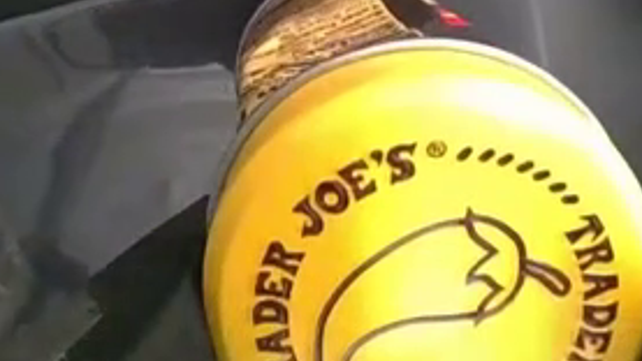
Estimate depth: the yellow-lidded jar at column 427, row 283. 0.078 m
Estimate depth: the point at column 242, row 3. 0.223 m
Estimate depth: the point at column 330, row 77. 0.075 m
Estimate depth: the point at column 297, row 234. 0.075 m
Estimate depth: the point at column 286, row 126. 0.073 m
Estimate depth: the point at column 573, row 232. 0.076 m
